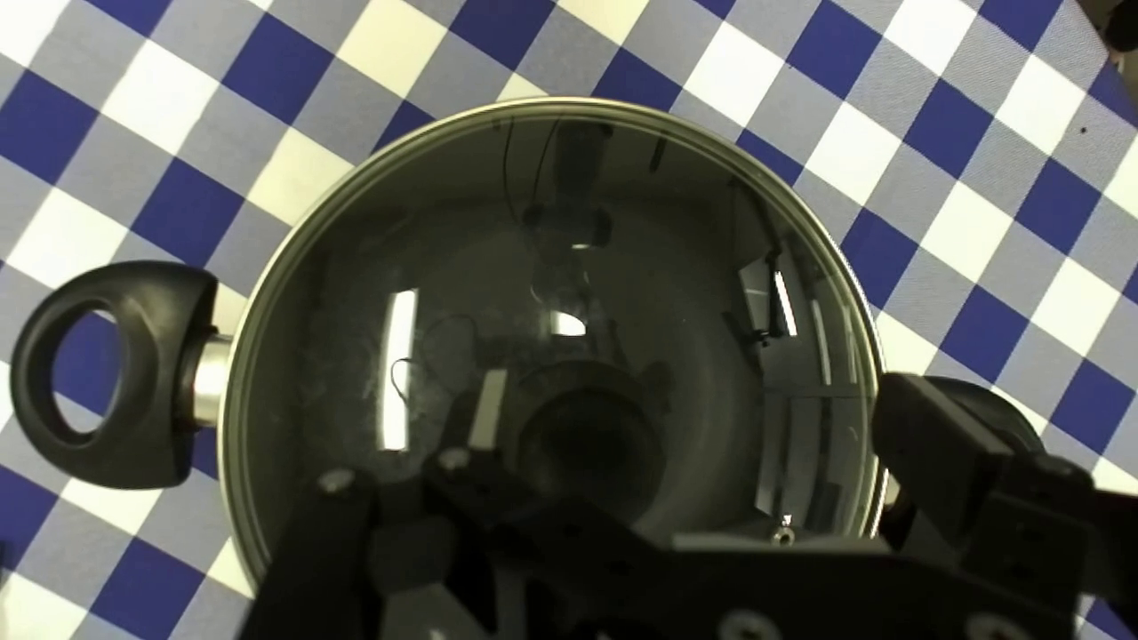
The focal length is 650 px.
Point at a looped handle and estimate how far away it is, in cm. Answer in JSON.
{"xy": [161, 383], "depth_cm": 23.2}
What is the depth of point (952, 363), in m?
0.37
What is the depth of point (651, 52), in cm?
35.3
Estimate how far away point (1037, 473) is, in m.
0.11
